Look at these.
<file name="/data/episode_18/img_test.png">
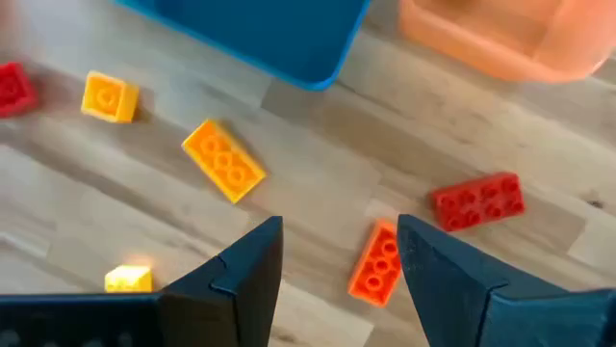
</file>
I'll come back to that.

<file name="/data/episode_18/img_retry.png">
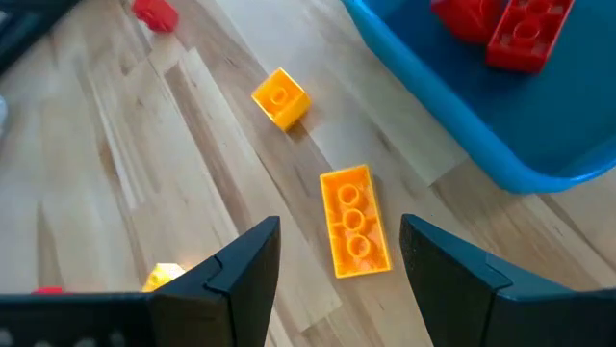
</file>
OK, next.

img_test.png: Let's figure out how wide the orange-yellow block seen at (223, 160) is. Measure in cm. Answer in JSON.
{"value_cm": 3.9}
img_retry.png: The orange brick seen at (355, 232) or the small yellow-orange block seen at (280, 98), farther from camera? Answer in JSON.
{"value": "small yellow-orange block"}
